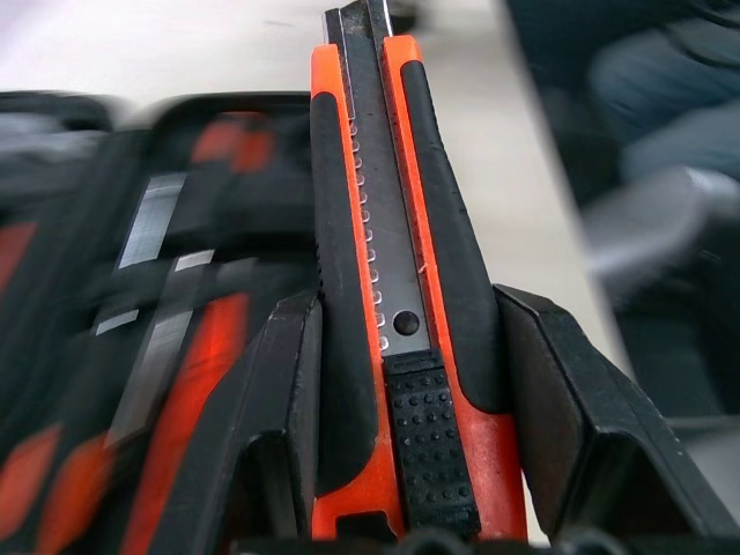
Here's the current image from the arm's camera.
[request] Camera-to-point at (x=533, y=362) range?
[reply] 7.4 cm.
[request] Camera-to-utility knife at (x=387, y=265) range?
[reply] 10.5 cm.
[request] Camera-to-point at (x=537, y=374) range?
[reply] 7.2 cm.
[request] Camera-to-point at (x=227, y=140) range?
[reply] 22.1 cm.
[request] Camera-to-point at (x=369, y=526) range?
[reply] 7.5 cm.
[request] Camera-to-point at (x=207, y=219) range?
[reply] 19.0 cm.
